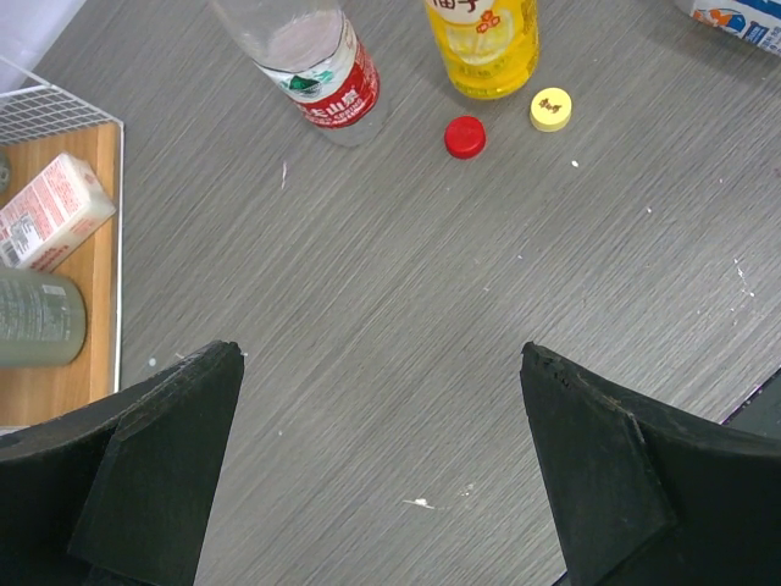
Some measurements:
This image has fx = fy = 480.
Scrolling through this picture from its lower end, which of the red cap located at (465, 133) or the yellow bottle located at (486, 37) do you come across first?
the red cap
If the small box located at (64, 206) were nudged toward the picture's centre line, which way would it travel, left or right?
right
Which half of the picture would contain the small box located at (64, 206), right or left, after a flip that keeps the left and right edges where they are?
left
